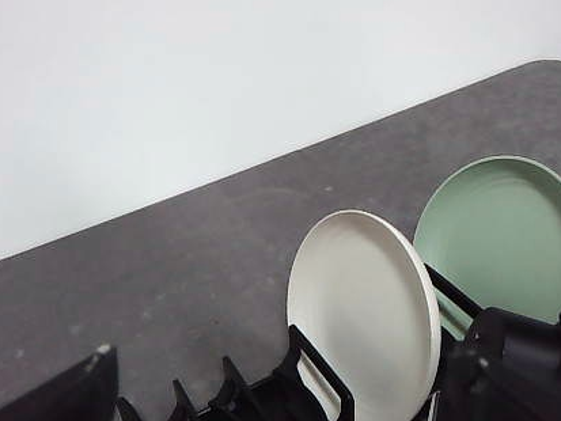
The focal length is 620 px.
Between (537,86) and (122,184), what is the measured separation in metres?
0.71

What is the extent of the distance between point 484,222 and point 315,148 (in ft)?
1.34

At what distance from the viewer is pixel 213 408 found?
570 mm

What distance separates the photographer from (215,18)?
0.82 m

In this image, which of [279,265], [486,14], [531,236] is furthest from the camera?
[486,14]

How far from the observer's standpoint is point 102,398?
0.12 metres

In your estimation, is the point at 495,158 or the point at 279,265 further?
the point at 279,265

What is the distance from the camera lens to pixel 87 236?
864 mm

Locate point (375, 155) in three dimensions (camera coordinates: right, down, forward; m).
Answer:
(0.145, -0.084, 0.943)

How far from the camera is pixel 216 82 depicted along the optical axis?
2.851 ft

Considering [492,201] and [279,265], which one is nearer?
[492,201]

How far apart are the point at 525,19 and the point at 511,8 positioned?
0.146 feet

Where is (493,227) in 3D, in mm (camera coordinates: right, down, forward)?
(212, 17, 614)

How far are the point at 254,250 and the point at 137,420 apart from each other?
314mm

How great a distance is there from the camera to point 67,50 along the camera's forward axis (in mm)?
756

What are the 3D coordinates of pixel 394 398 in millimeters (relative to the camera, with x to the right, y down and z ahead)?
(95, 158, 509)

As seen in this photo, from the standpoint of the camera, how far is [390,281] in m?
0.53

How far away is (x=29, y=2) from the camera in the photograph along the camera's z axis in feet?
2.34

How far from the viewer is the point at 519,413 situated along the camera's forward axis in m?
0.10

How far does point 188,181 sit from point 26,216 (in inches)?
9.01

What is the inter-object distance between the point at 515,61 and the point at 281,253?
623 millimetres

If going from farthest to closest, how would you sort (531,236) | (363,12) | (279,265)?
(363,12)
(279,265)
(531,236)

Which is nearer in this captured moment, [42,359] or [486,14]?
[42,359]
